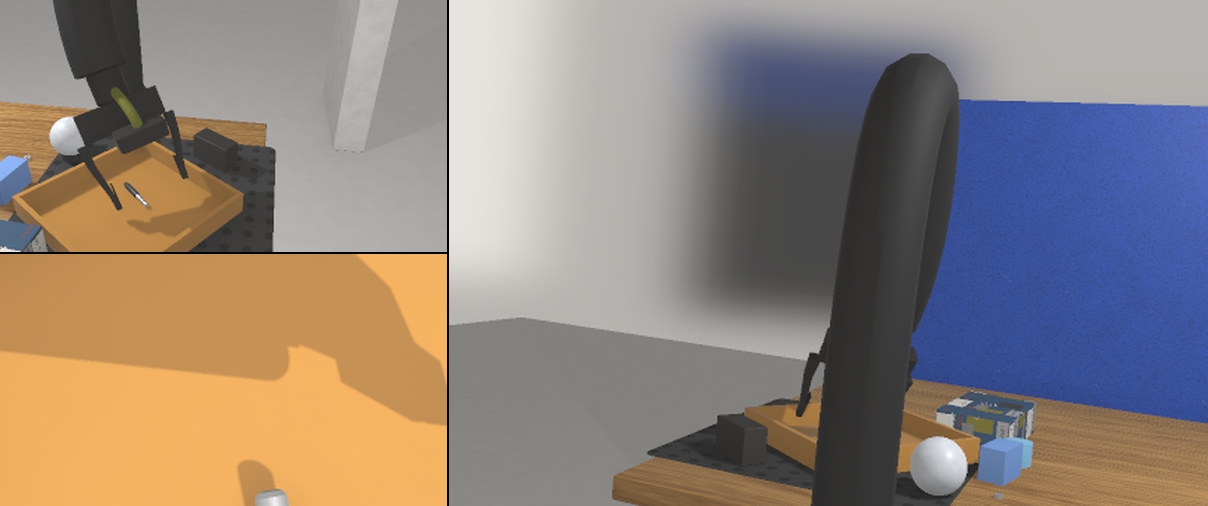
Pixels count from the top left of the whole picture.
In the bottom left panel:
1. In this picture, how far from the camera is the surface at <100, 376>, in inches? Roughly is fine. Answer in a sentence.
In camera coordinates, the surface at <100, 376> has a depth of 5 in.
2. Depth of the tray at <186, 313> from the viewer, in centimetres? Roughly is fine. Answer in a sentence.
Relative to the camera, the tray at <186, 313> sits at a depth of 13 cm.
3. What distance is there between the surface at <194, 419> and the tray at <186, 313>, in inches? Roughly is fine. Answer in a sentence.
The actual distance between the surface at <194, 419> and the tray at <186, 313> is close to 1 in.
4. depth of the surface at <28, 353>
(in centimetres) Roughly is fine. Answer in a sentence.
From the viewpoint of this photo, the surface at <28, 353> is 13 cm away.
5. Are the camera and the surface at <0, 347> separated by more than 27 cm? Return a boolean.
false
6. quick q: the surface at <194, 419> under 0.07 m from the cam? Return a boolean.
false
